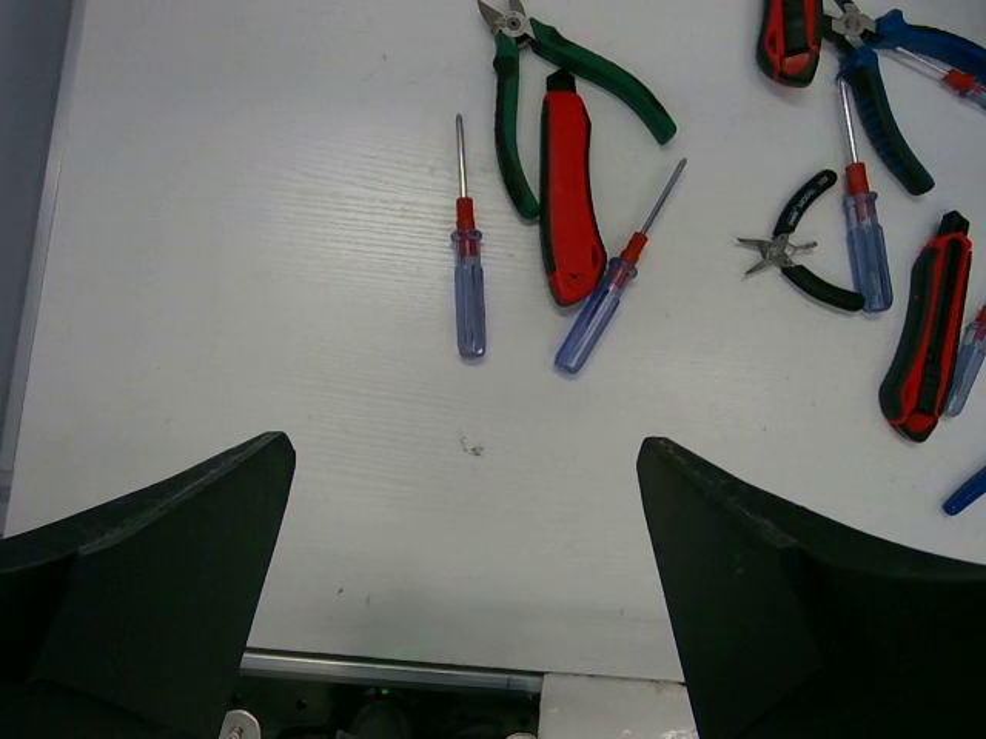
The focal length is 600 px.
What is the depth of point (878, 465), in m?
0.406
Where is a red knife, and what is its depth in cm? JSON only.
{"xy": [567, 191], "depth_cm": 38.0}
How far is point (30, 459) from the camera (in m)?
0.365
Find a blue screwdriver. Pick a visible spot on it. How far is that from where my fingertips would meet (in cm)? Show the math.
Where the fingertips would meet: pixel (463, 447), depth ≈ 14.9 cm
Blue screwdriver: pixel (866, 231), depth ≈ 40.2 cm
Forward = object depth - fingertip depth = 40.2 - 14.9 = 25.3 cm
Right of the fingertips ≈ 26.3 cm
Down from the fingertips ≈ -11.7 cm
Straight-line distance = √(forward² + right² + down²) = √(25.3² + 26.3² + (-11.7)²) = 38.3 cm
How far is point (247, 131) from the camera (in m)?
0.383
